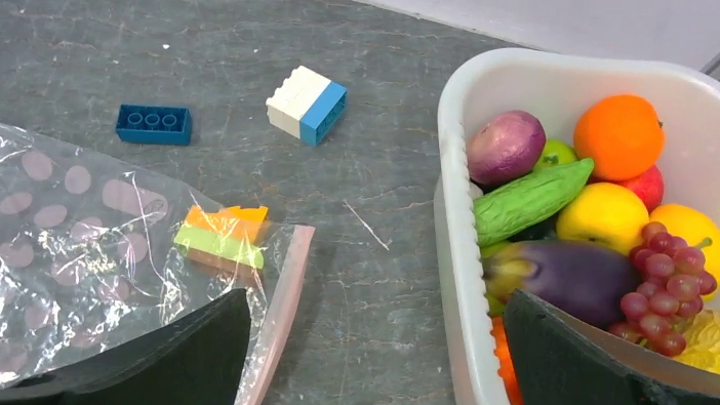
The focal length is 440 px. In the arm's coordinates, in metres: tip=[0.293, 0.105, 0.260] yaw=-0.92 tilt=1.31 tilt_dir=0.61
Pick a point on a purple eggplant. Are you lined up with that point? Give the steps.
Purple eggplant: pixel (572, 272)
Going straight down, the gripper lands at: (336, 386)
Error right in the image ~ 0.159 m
Error up in the image ~ 0.067 m
Image right, in the arm's axes = (cos(yaw), sin(yaw)) = (cos(-0.92), sin(-0.92)) = (0.606, -0.796)
Image up, in the arm's axes = (-sin(yaw), cos(yaw)) = (0.796, 0.606)
Move = error right * image right + error up * image up = 0.159 * (0.606, -0.796) + 0.067 * (0.796, 0.606) = (0.150, -0.086) m
Target = tip + move = (0.293, 0.105) + (0.150, -0.086) = (0.443, 0.019) m
Length of the move = sqrt(0.150**2 + (-0.086)**2) = 0.173 m
Lined up (within 0.02 m)? 0.173 >= 0.02, so no
